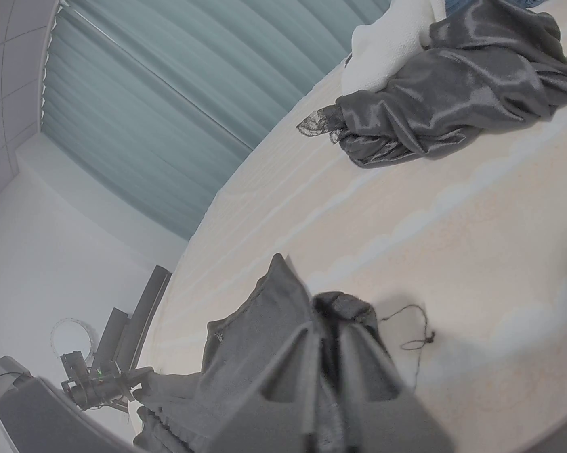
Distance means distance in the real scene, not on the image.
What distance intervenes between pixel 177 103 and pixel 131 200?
4.675 ft

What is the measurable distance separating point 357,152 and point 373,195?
5.5 centimetres

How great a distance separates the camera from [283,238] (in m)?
0.252

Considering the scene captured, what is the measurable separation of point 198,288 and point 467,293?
0.528m

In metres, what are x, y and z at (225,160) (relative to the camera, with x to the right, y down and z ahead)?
(-0.509, -0.561, 1.768)

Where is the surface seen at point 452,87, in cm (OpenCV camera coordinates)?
(10.5, -9.0, 8.9)

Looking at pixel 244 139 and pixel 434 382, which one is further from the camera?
pixel 244 139

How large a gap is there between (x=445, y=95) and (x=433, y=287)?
122 millimetres

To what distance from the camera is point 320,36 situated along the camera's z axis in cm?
99.6

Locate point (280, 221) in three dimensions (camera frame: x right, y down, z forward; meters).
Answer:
(-0.004, -0.006, 0.289)

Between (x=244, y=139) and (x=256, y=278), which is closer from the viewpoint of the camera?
(x=256, y=278)

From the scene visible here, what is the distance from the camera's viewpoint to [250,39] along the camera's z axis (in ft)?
3.516

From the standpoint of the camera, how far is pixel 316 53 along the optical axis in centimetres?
108.1

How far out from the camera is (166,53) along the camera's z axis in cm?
117.0

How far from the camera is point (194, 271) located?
65.9cm

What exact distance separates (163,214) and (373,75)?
8.848 ft

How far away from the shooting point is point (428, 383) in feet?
0.208

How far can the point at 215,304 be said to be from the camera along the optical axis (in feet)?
1.085

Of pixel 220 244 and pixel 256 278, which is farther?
pixel 220 244

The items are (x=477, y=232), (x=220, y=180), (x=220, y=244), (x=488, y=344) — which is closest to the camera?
(x=488, y=344)

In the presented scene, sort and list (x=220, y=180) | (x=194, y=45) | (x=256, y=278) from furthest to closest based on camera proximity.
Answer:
1. (x=220, y=180)
2. (x=194, y=45)
3. (x=256, y=278)

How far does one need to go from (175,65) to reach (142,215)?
1.803 m

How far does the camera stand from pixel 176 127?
5.242 feet
